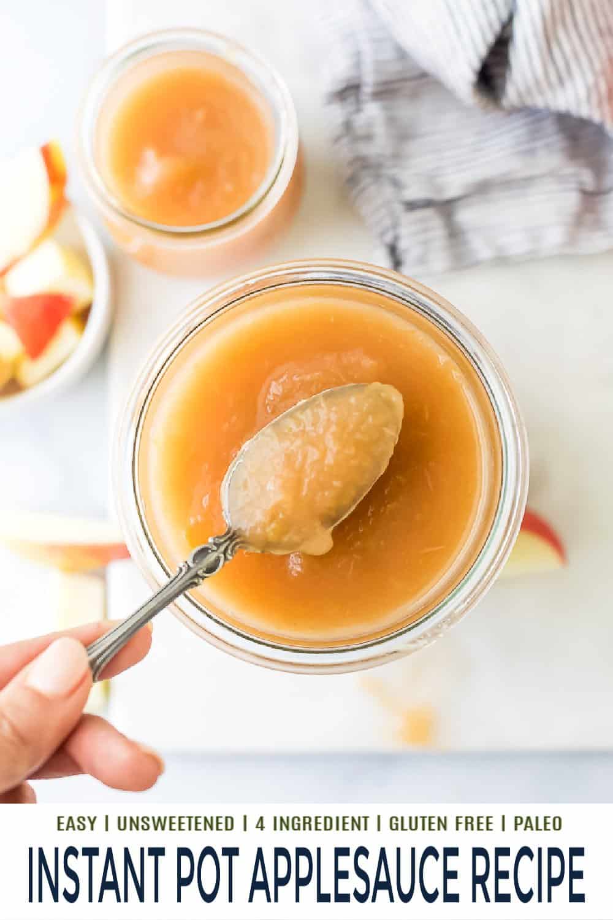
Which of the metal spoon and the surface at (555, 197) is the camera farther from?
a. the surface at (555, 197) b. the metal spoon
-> a
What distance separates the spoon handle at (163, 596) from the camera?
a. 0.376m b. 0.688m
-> a
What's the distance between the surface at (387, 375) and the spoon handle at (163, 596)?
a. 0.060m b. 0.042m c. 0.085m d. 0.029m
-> c
